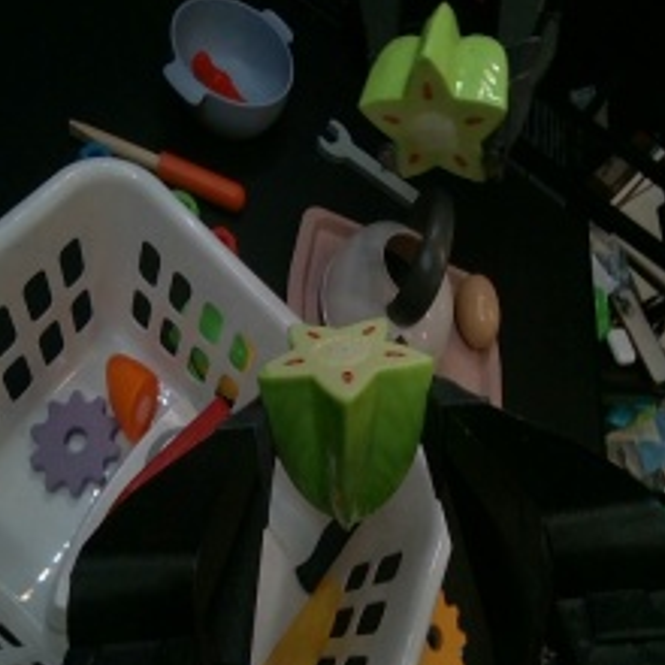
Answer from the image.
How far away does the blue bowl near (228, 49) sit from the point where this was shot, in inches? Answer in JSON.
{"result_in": 20.0}
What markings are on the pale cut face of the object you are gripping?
Small red seed-like marks
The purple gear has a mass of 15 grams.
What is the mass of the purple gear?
The purple gear has a mass of 15 grams.
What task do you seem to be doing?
Picking up and moving toys
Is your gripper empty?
No, it's holding something.
